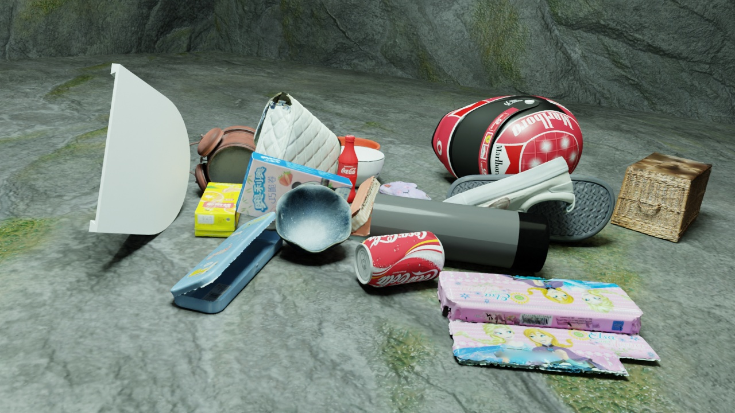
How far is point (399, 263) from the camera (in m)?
0.644
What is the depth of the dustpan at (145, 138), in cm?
71.9
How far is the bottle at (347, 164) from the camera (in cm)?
93.7
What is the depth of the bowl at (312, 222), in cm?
74.4
